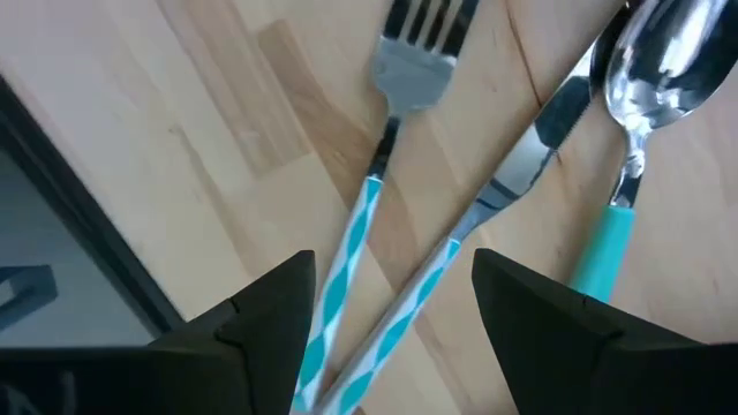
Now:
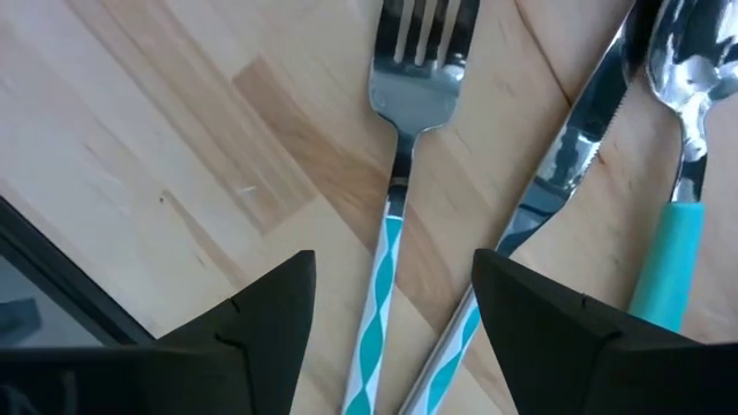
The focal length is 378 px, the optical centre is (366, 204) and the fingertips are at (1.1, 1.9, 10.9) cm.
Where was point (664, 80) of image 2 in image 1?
[617, 99]
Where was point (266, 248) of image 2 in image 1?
[257, 191]
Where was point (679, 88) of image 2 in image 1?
[628, 108]
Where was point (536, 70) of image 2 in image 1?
[517, 74]
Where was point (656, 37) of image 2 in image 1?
[615, 61]
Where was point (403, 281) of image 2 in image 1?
[373, 241]
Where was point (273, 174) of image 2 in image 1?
[276, 125]
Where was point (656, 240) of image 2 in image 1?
[594, 237]
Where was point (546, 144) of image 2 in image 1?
[514, 139]
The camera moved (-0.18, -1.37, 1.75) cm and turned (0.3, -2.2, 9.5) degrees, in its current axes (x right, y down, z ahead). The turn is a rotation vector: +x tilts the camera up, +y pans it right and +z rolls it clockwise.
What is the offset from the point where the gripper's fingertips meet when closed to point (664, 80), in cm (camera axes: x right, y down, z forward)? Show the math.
Match in image 1: (617, 99)
Lens distortion: small
Without the rotation = (617, 99) rotated by (-0.3, 2.2, -9.5) degrees = (617, 56)
Shift in x = 617 − 664 = -47 px
Pixels from centre = 617 − 366 = 251 px
Depth = (focal length × move right − pixels from centre × move ahead) / shift = (378 × (-0.18) − 251 × 1.75) / (-47) = (-68.04 − 439.25) / (-47) = -507.29 / (-47) = 10.8 cm
Right of the camera = (x − centre x) × depth / focal length = (664 − 366) × 10.8 / 378 = 8.5 cm
Down from the camera = (y − centre y) × depth / focal length = (80 − 204) × 10.8 / 378 = -3.5 cm
Offset = (right, down, depth) − fingertips = (8.5, -3.5, 10.8) − (1.1, 1.9, 10.9) = (7.4, -5.4, -0.1) cm
Would the fingertips close on that exact spot? no
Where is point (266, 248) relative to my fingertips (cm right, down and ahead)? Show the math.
Match in image 1: (257, 191)
Lens distortion: small
Without the rotation = (257, 191) rotated by (-0.3, 2.2, -9.5) degrees = (272, 210)
Shift in y = 210 − 248 = -38 px
Pixels from centre = 210 − 204 = 6 px
Depth = (focal length × move down − pixels from centre × move ahead) / shift = (378 × (-1.37) − 6 × 1.75) / (-38) = (-517.86 − 10.5) / (-38) = -528.36 / (-38) = 13.9 cm
Right of the camera = (x − centre x) × depth / focal length = (266 − 366) × 13.9 / 378 = -3.7 cm
Down from the camera = (y − centre y) × depth / focal length = (248 − 204) × 13.9 / 378 = 1.6 cm
Offset = (right, down, depth) − fingertips = (-3.7, 1.6, 13.9) − (1.1, 1.9, 10.9) = (-4.8, -0.3, 3.0) cm
Would the fingertips close on that exact spot? no
